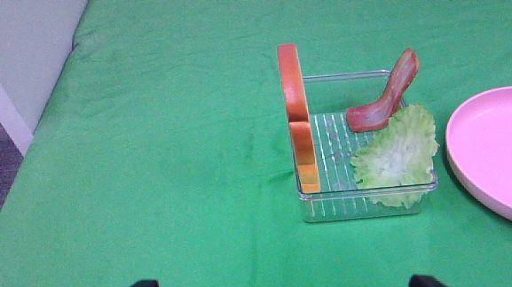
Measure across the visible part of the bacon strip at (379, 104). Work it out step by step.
Actual span ≈ 10.6 cm
Edge pixels: (353, 131), (419, 63)
Apparent span = √((419 − 353)² + (131 − 63)²) = 95 px
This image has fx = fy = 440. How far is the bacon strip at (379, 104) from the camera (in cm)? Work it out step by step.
Distance from the camera = focal length × actual span / apparent span = 440 × 10.6 / 95 = 49.1 cm
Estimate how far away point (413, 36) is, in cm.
67.0
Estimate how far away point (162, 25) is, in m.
0.719
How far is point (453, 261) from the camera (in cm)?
41.1
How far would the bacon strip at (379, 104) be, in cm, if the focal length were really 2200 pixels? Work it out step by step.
Distance from the camera = focal length × actual span / apparent span = 2200 × 10.6 / 95 = 245.5 cm
